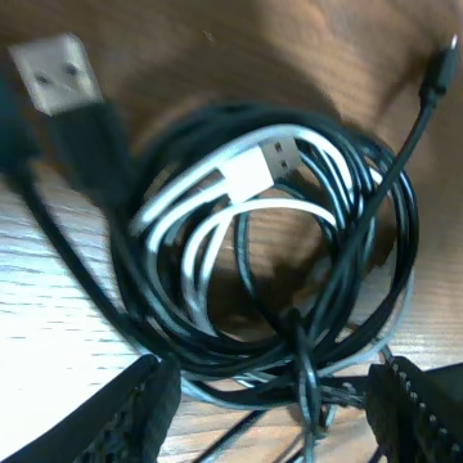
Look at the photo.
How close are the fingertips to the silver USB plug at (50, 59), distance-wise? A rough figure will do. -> About 10 cm straight-line.
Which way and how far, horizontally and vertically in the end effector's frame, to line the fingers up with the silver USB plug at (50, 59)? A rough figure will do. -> Shift 6 cm to the left and 7 cm up.
